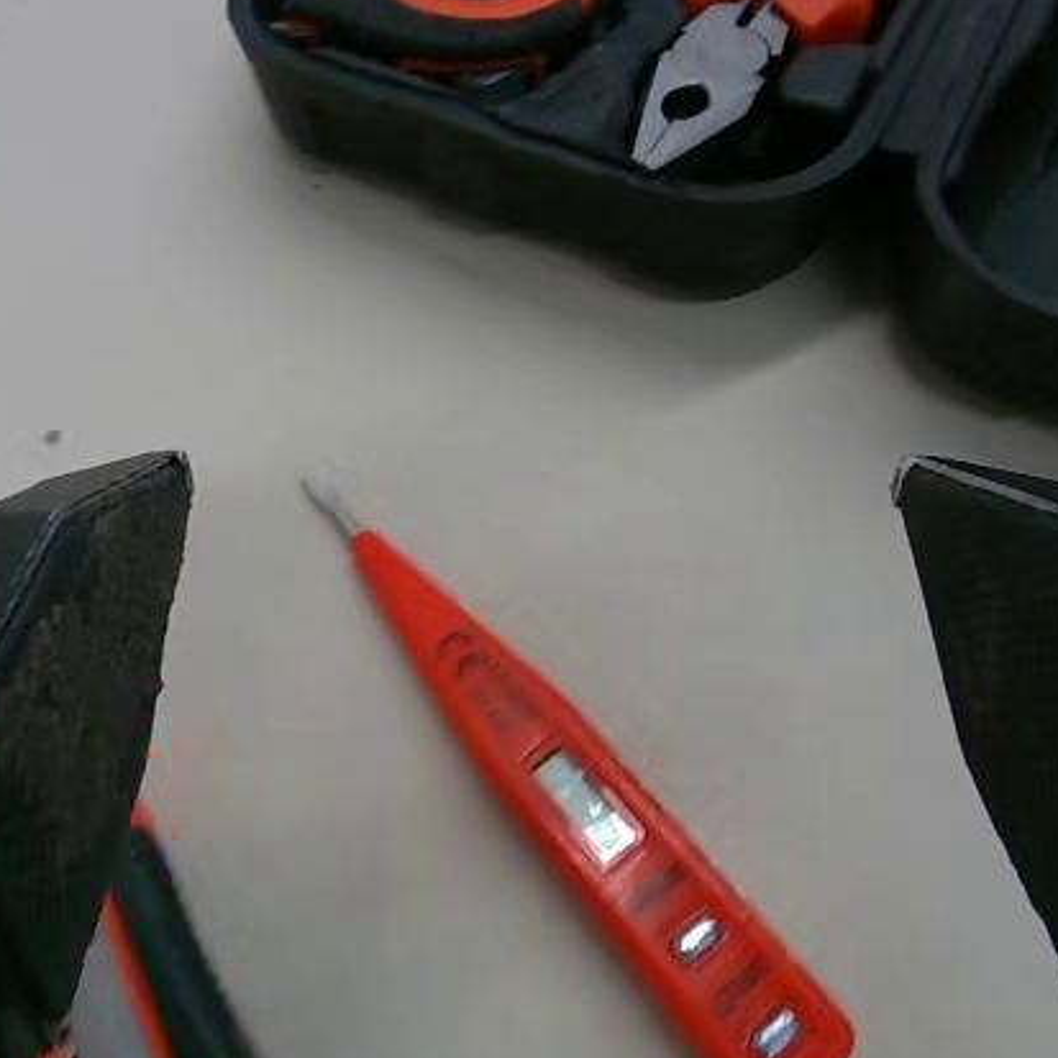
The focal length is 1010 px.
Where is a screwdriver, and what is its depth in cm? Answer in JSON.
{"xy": [751, 1013], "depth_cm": 13.6}
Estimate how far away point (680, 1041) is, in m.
0.142
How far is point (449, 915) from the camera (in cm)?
15.6
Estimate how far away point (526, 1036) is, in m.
0.144
